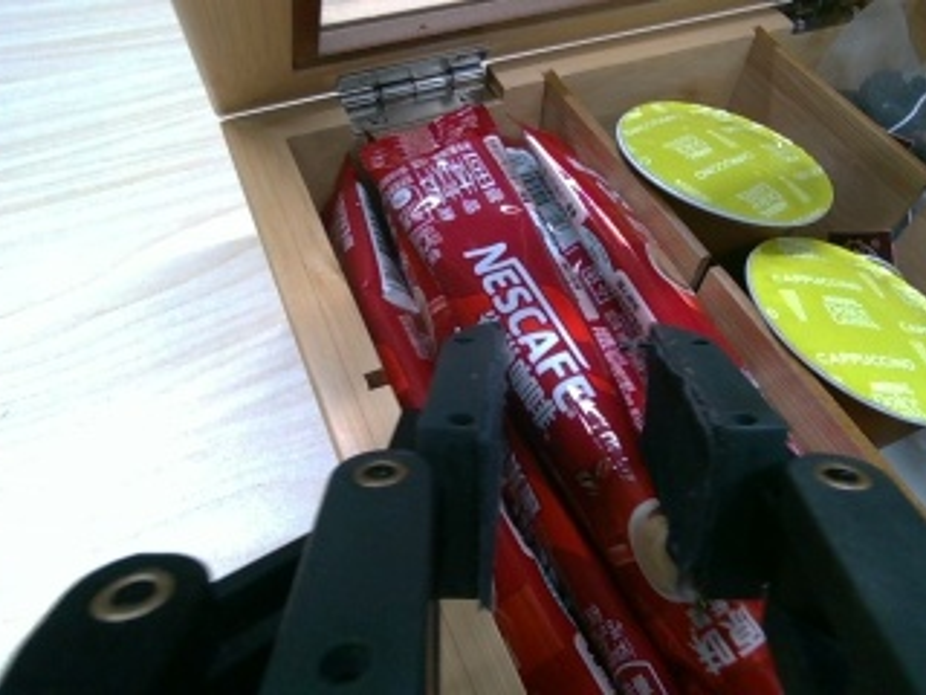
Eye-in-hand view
- If I crop a thin strip at a time from the left side, which of the top red sachet at (548, 334) or the hinge at (409, 88) stays in the picture longer?
- The top red sachet.
- From the camera's view, which side of the top red sachet at (548, 334) should I push, right or left, to slide it away from the hinge at (409, 88)?
- Left.
